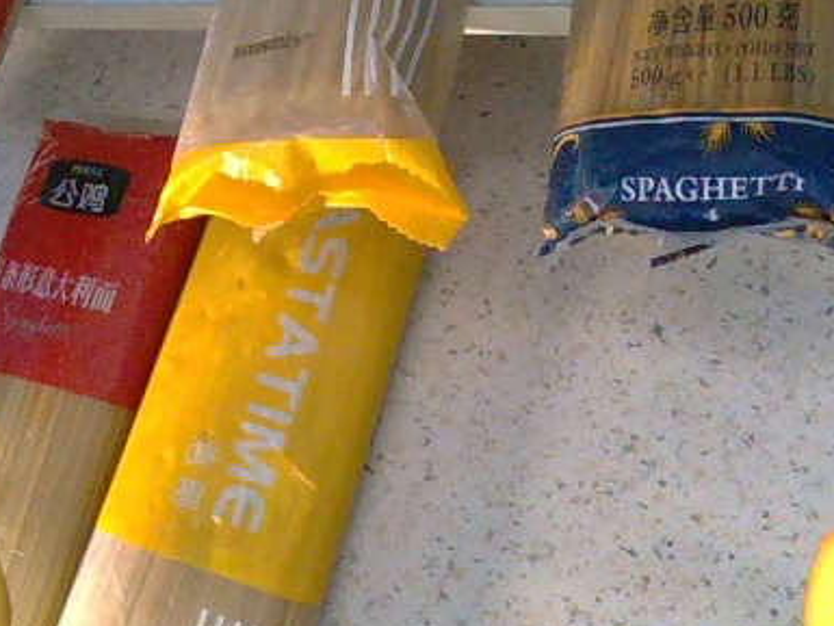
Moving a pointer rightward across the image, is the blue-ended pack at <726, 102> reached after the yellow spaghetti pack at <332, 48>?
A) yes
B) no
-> A) yes
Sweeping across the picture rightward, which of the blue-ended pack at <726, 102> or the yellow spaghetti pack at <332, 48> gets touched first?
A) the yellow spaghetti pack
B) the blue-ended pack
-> A) the yellow spaghetti pack
